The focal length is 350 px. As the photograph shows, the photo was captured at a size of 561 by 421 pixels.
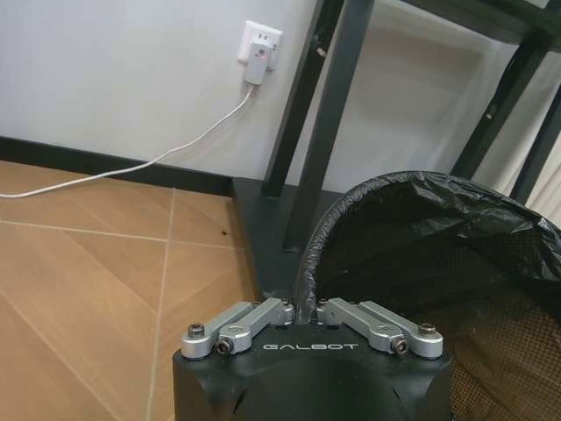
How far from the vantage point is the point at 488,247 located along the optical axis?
0.25 metres

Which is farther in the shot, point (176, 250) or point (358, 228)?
point (176, 250)

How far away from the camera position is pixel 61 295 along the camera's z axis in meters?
0.54

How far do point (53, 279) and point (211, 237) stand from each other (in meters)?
0.31

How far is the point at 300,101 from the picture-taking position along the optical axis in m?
0.72

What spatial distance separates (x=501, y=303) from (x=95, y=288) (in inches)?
22.49

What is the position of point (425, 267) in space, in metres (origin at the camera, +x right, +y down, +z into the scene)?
(0.112, 0.039, 0.268)

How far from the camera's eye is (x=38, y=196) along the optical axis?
2.389ft

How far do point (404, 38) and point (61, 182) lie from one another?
0.88m

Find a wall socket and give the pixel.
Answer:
[259,44]

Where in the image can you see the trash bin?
[438,254]

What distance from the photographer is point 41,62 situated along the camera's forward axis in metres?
0.72

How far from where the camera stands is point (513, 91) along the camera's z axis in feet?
2.74

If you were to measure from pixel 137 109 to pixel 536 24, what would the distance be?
2.642ft

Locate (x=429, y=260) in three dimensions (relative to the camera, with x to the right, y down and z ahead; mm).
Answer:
(113, 33, 264)

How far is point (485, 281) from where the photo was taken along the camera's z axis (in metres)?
0.26

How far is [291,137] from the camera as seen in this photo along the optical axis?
2.496 ft

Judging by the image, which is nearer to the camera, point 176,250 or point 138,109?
point 176,250

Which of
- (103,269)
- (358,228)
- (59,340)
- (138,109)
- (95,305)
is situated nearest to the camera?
(358,228)
